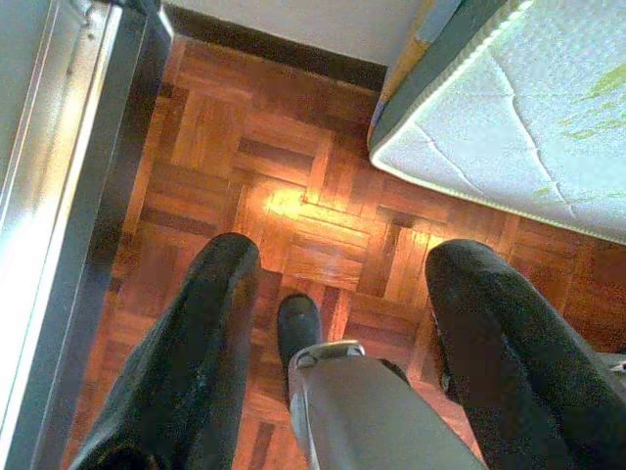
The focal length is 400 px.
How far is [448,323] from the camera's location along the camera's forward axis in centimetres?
9.5

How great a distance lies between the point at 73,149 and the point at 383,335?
53.1cm

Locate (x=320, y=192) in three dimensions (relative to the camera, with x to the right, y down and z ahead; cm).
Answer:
(0.7, -7.0, 66.6)

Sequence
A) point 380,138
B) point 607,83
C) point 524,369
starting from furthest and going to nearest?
point 380,138 → point 607,83 → point 524,369

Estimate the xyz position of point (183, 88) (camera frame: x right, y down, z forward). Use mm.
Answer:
(-217, -238, 649)

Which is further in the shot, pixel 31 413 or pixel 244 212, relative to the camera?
pixel 244 212

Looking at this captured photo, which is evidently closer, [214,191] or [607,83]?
[607,83]

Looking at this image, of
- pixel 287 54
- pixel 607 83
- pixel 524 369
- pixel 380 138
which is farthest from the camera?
pixel 287 54

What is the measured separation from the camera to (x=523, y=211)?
63.7cm

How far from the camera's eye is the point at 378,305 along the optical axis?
0.675 meters

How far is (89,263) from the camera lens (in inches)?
21.99

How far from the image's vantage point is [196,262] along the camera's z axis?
3.40 inches

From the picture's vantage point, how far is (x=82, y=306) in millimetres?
568

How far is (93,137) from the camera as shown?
1.646 ft

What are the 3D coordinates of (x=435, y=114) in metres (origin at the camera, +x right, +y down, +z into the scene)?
(0.095, -0.096, 0.318)

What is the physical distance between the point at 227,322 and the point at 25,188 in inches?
20.72

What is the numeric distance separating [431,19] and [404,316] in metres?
0.476

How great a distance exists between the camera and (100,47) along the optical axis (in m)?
0.505

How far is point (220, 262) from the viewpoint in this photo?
0.084 metres

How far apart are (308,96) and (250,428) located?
55.7 cm

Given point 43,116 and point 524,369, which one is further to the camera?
point 43,116

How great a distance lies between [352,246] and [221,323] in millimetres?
610

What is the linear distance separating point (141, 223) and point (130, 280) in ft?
0.307
